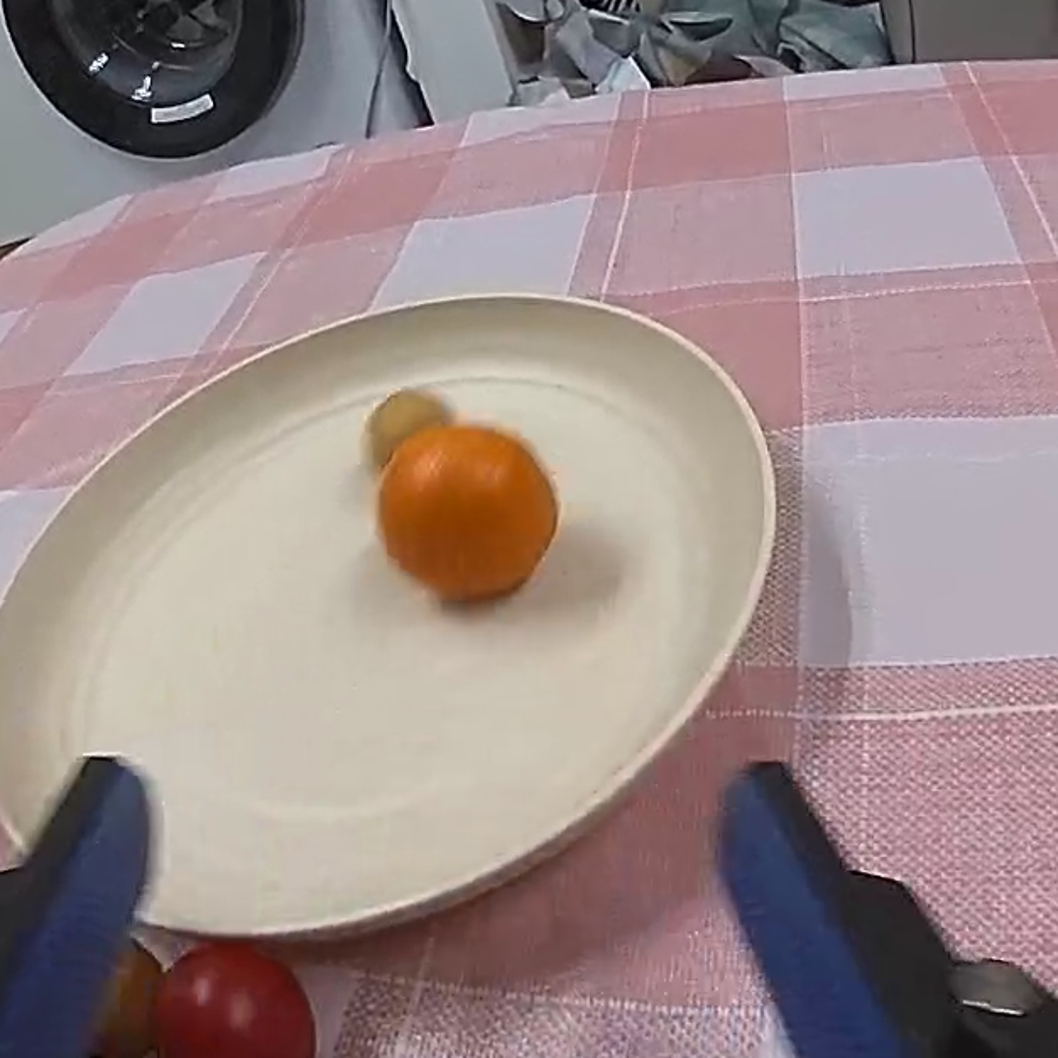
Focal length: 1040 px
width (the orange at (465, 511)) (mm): 40
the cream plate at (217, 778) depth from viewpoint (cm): 22.4
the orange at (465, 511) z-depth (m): 0.223
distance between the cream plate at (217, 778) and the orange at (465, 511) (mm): 82
